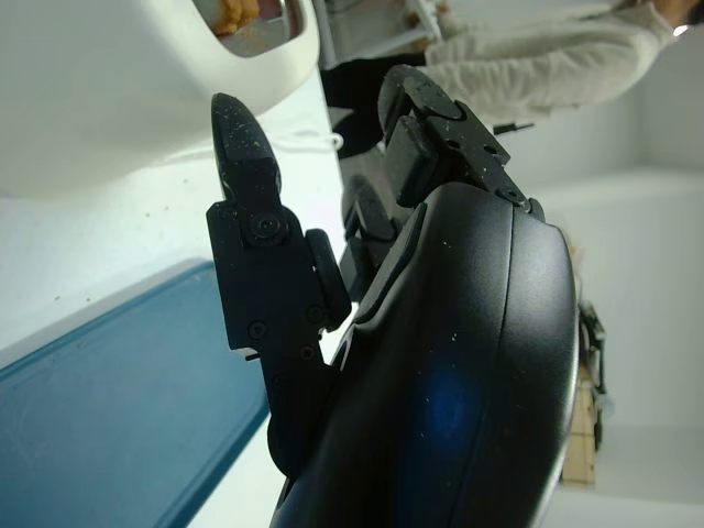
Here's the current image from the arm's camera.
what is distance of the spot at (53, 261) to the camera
189 mm.
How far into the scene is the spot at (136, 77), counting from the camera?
106 mm.
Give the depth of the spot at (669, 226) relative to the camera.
2254 mm.
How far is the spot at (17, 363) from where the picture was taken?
169 mm.
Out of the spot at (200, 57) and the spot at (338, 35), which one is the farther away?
The spot at (338, 35).
